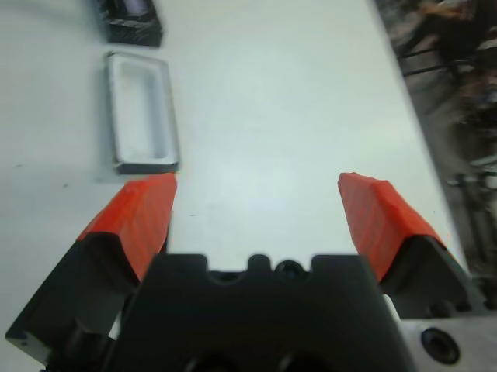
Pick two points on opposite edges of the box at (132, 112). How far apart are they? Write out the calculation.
True span ≈ 5.1 cm
Endpoints: (110, 115), (173, 109)
Span in pixels = √((173 − 110)² + (115 − 109)²) = 63 px
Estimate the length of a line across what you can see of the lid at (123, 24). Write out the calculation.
True span ≈ 5.3 cm
Endpoints: (99, 24), (160, 24)
Span in pixels = 160 − 99 = 61 px
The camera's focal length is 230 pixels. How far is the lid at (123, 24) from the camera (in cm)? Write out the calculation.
Depth = focal length × true span ÷ span in pixels = 230 × 5.3 ÷ 61 = 20.0 cm
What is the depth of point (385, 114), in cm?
50.5
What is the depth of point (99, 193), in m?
0.181
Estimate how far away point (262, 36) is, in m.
0.346
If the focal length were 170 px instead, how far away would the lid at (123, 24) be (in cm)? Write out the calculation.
Depth = focal length × true span ÷ span in pixels = 170 × 5.3 ÷ 61 = 14.8 cm
